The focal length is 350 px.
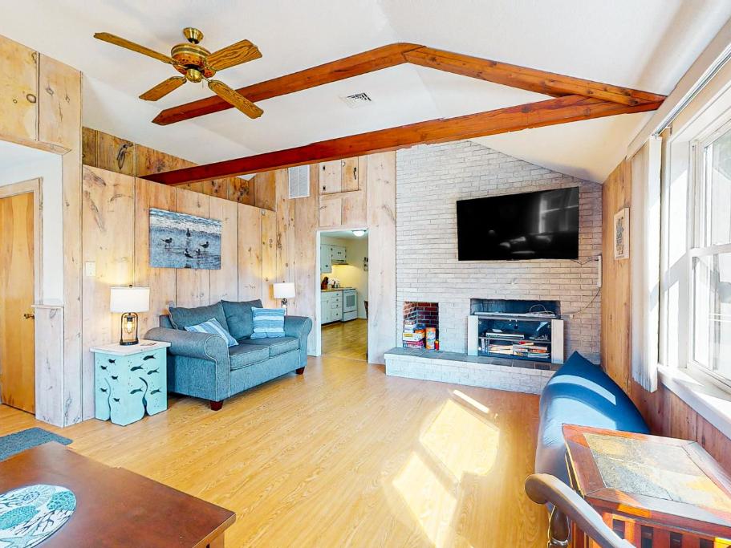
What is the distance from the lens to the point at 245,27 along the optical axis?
2.38 meters

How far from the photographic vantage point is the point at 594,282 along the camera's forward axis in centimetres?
401

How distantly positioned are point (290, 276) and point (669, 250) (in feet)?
15.4

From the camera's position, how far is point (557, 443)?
1714 millimetres

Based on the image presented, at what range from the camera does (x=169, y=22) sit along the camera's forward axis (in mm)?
2315

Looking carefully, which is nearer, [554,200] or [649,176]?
[649,176]

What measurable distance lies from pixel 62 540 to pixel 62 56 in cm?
344

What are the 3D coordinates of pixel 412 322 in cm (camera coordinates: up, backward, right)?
(-69, -497, 66)

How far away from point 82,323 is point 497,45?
3.89m

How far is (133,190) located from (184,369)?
1.89 m

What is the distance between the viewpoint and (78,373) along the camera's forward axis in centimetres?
301

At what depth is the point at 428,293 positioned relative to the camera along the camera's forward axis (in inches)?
188

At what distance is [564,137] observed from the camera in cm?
318

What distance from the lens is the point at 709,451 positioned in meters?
1.50

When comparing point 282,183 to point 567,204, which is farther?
point 282,183

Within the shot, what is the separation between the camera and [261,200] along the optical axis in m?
5.86

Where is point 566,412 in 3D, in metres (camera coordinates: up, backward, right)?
(-0.77, -2.01, 1.12)

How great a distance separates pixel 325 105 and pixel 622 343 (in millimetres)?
3436

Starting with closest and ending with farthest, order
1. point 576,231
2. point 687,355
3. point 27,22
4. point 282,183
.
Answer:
1. point 687,355
2. point 27,22
3. point 576,231
4. point 282,183

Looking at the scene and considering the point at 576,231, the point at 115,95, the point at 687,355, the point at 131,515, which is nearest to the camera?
the point at 131,515

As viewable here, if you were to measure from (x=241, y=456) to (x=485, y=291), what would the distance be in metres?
3.27

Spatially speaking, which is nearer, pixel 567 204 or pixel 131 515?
pixel 131 515

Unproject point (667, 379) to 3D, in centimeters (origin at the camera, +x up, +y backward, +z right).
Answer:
(-55, -190, 159)
